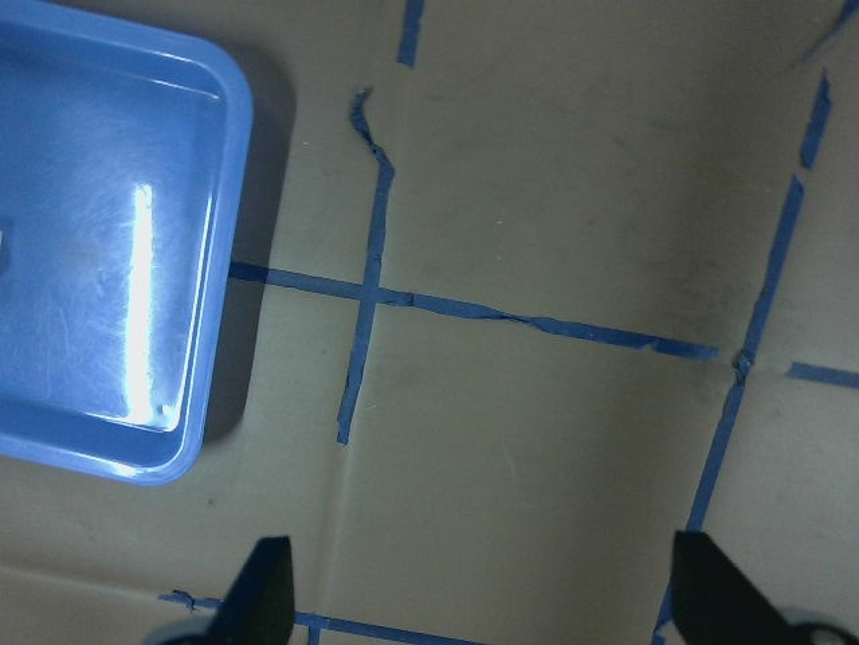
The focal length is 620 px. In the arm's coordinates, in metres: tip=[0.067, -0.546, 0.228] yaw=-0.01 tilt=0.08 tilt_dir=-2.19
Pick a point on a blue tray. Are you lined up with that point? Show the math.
Blue tray: at (126, 121)
Spot straight below the gripper: (470, 354)
Error right in the image ~ -0.203 m
Error up in the image ~ 0.144 m
Image right, in the arm's axes = (cos(yaw), sin(yaw)) = (cos(-0.01), sin(-0.01)) = (1.000, -0.010)
Image up, in the arm's axes = (-sin(yaw), cos(yaw)) = (0.010, 1.000)
Move = error right * image right + error up * image up = -0.203 * (1.000, -0.010) + 0.144 * (0.010, 1.000) = (-0.202, 0.146) m
Goal = tip + move = (0.067, -0.546) + (-0.202, 0.146) = (-0.135, -0.400) m
Length of the move = sqrt((-0.202)**2 + 0.146**2) = 0.249 m
Lined up (within 0.02 m)? 0.249 >= 0.02, so no
